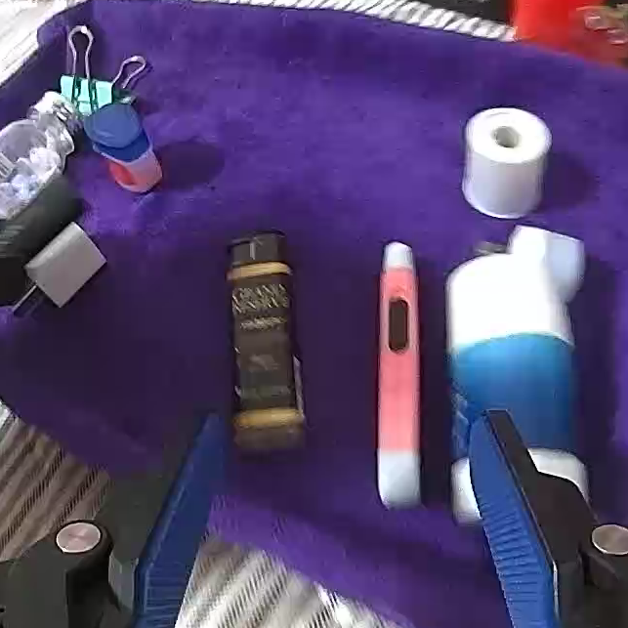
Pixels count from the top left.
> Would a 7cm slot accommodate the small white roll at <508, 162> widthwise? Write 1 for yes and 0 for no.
1
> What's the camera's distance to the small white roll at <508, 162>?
That's 20.1cm.
